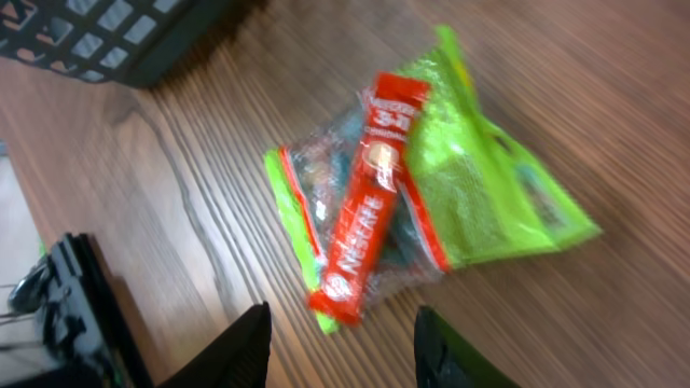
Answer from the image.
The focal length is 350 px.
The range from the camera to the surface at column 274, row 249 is 27.1 cm.
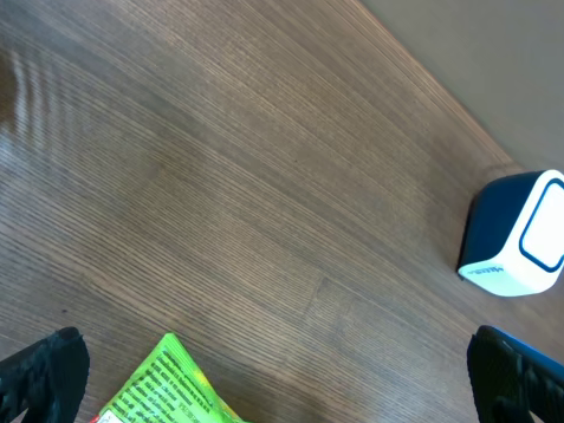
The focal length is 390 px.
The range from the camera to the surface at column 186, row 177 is 29.2 cm.
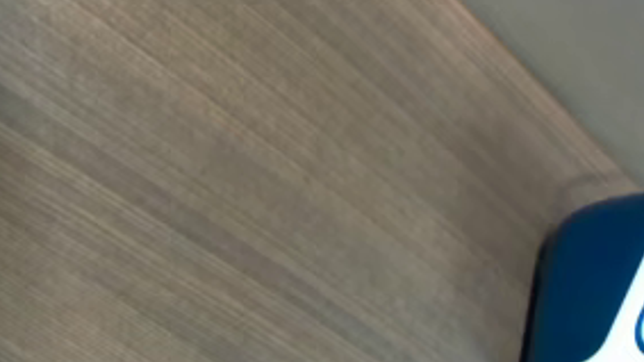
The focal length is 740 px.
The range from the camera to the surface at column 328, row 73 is 40.6 cm.
